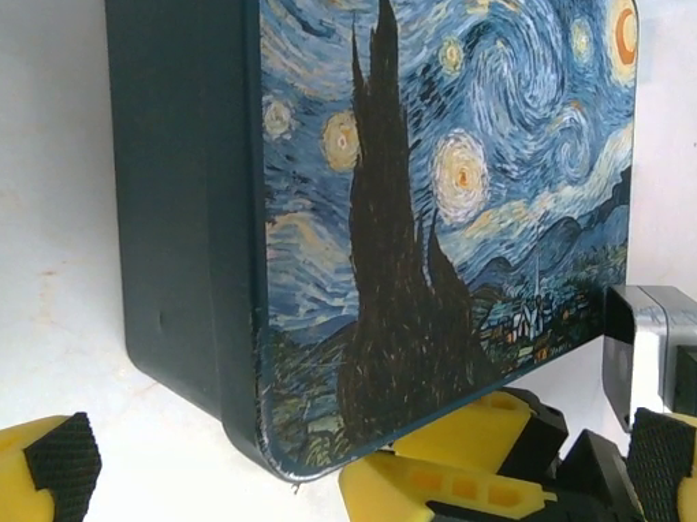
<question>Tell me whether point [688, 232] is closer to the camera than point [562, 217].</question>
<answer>No</answer>
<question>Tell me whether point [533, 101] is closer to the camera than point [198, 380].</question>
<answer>No</answer>
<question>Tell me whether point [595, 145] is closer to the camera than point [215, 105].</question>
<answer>No</answer>
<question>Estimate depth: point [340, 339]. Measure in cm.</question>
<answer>11.3 centimeters</answer>
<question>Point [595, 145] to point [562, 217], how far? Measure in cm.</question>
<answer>3.3 centimeters</answer>
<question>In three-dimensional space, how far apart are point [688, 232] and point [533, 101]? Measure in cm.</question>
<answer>44.3 centimeters</answer>
